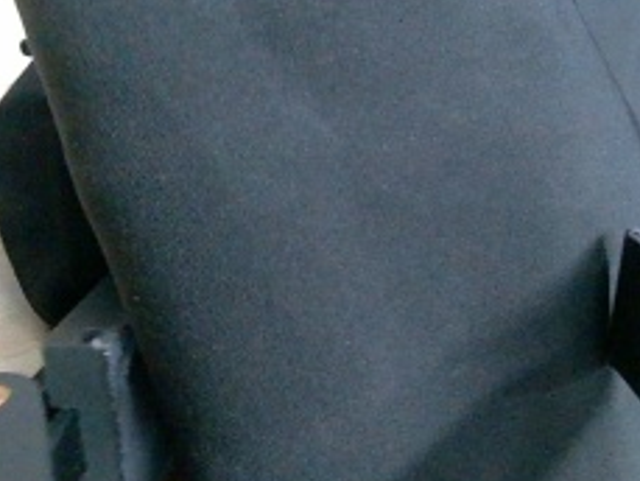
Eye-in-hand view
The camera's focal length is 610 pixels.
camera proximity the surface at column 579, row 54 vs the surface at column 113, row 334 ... The surface at column 113, row 334.
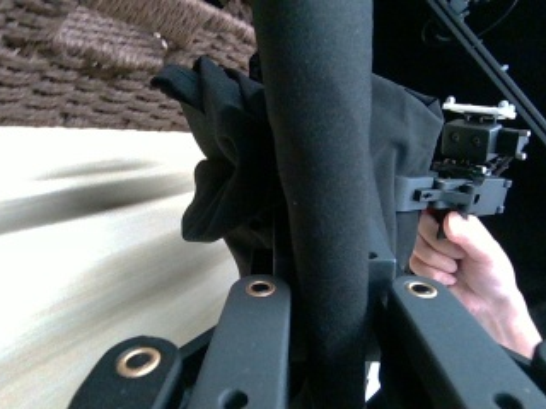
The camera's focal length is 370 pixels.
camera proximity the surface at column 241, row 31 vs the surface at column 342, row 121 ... The surface at column 342, row 121.
